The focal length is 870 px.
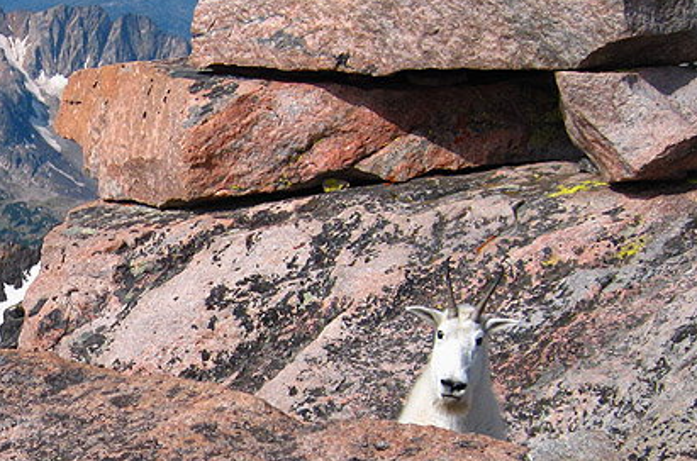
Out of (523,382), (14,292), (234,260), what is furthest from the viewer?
(14,292)

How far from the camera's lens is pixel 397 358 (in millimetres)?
13339

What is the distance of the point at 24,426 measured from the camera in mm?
8691

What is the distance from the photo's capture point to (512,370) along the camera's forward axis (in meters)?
12.9

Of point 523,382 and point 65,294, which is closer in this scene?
point 523,382

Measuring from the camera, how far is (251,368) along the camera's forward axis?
1403 centimetres

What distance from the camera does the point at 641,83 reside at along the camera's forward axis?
14.1 m

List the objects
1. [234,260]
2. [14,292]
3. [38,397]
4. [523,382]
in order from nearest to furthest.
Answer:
[38,397] < [523,382] < [234,260] < [14,292]

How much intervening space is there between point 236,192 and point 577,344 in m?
6.92

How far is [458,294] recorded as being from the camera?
13.9 meters

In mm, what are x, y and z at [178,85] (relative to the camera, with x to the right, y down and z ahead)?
(-3233, -2765, 16577)

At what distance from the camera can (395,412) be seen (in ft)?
40.6

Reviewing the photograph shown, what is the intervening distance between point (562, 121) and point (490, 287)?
24.3 ft

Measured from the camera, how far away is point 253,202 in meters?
16.7

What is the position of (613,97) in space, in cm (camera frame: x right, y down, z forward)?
(409, -206, 1400)

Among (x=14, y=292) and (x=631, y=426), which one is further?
(x=14, y=292)

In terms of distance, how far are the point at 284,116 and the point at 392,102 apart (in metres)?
2.04

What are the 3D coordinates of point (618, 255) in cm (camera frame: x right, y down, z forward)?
(408, 38, 1359)

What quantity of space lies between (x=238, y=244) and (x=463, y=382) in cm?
644

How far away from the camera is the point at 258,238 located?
15.6 m

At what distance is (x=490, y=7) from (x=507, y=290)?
4.58 m

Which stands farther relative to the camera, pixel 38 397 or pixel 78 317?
pixel 78 317

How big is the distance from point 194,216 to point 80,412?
7.89 metres
